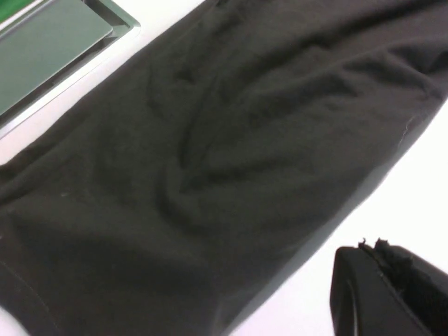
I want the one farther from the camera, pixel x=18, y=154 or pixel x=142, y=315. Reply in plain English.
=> Pixel x=18, y=154, by depth.
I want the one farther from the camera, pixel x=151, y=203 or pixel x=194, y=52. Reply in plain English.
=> Pixel x=194, y=52, by depth.
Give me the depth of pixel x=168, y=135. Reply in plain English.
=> It's roughly 360 millimeters from the lens.
